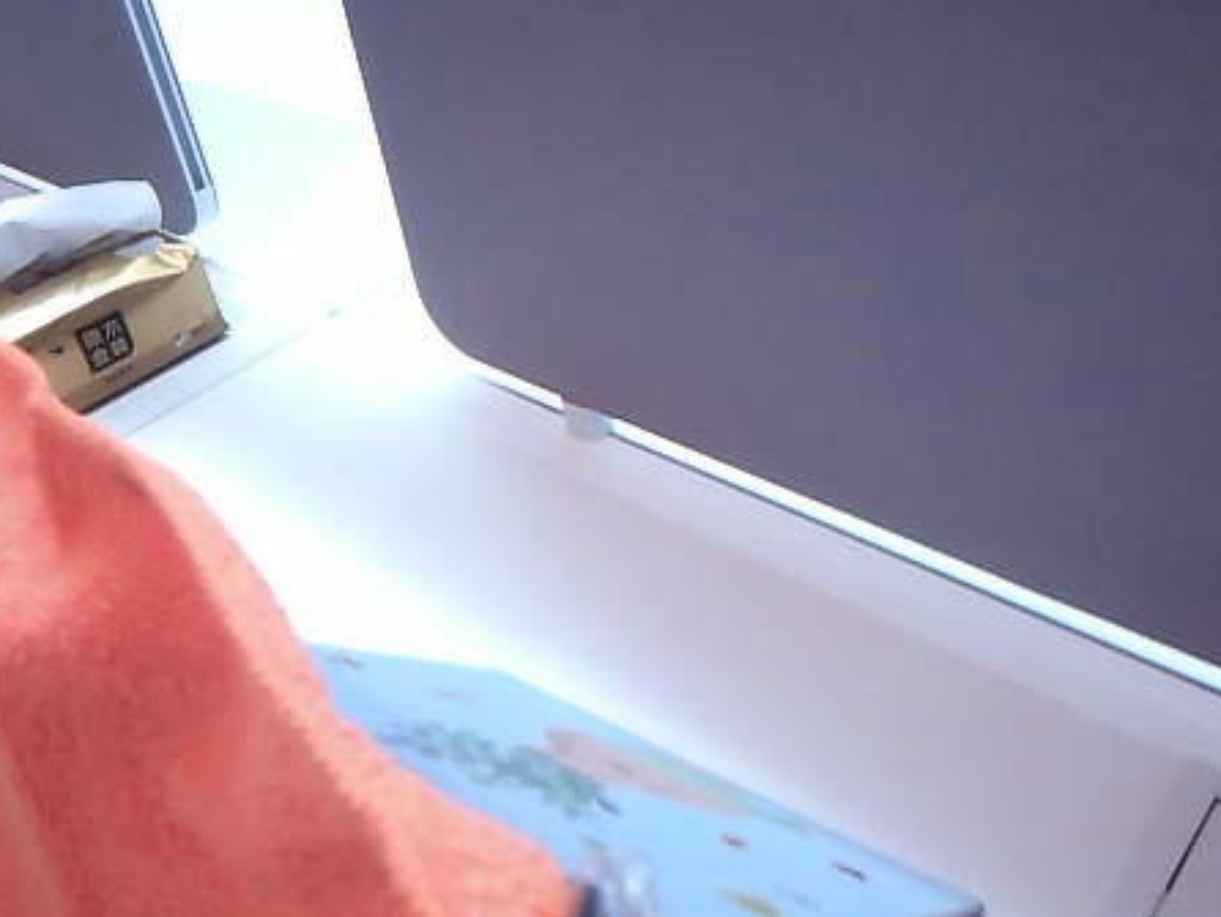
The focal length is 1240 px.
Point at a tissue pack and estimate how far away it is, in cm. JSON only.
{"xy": [130, 307], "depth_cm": 65.7}
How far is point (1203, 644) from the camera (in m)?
0.431
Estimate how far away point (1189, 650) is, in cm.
43.6
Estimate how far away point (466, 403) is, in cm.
64.0
